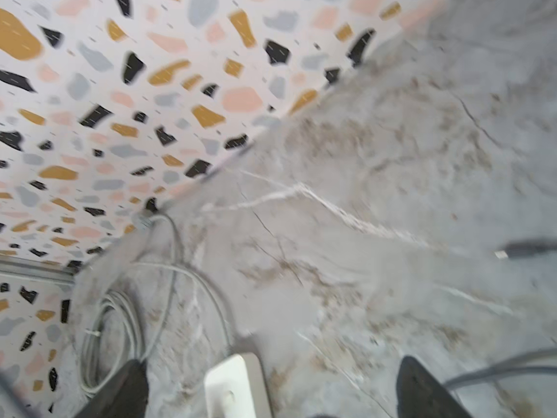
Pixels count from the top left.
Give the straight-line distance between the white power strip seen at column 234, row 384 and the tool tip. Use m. The white power strip seen at column 234, row 384 is 0.328 m away.
